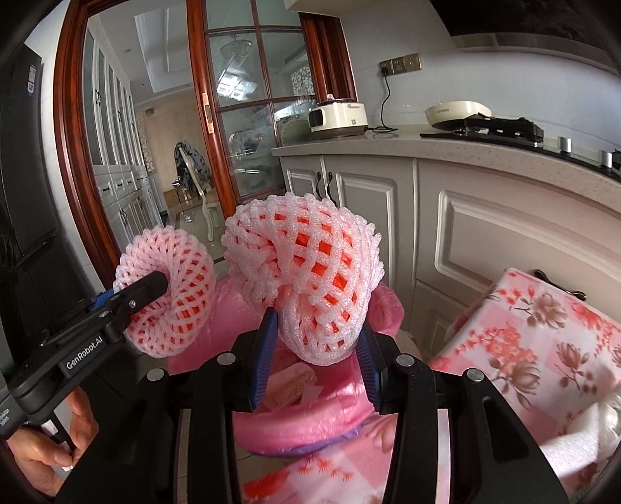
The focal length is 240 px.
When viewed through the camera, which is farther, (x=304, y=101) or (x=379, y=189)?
(x=304, y=101)

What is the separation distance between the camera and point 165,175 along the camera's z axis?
4.303 metres

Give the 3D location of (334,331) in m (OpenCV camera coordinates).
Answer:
(0.009, 0.031, 0.095)

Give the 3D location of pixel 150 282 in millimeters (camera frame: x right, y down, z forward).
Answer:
(-112, 18, 139)

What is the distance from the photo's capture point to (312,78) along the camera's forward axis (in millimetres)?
1138

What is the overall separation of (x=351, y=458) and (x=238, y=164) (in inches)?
49.76

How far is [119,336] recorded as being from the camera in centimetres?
8.9

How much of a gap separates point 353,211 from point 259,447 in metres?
0.688

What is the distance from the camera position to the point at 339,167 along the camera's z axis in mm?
708

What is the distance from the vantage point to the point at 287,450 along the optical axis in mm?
165

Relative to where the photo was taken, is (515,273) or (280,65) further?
(280,65)

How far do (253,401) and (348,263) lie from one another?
0.212ft

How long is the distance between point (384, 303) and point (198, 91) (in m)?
1.216

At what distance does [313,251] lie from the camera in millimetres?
94

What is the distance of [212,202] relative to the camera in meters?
2.223

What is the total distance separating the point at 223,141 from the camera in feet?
3.402

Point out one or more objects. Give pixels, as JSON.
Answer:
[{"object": "floral cloth", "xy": [536, 341]}]

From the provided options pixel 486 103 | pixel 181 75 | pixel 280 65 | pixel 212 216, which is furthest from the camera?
pixel 181 75
